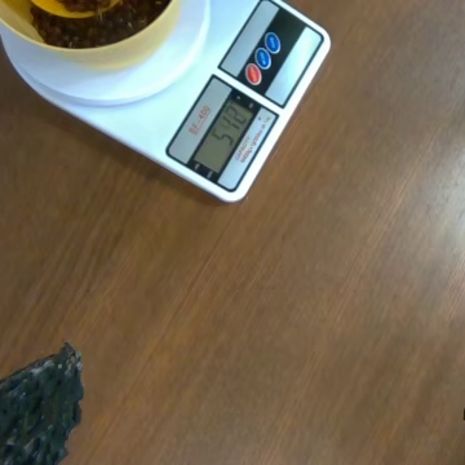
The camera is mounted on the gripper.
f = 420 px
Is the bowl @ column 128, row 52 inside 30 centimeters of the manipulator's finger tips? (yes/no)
yes

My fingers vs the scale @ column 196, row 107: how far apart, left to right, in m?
0.060 meters to the left

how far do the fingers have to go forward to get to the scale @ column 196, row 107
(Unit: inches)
9.2 inches

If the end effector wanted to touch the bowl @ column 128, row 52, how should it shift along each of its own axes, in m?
0.093 meters to the left, then 0.060 meters up, then 0.205 meters forward

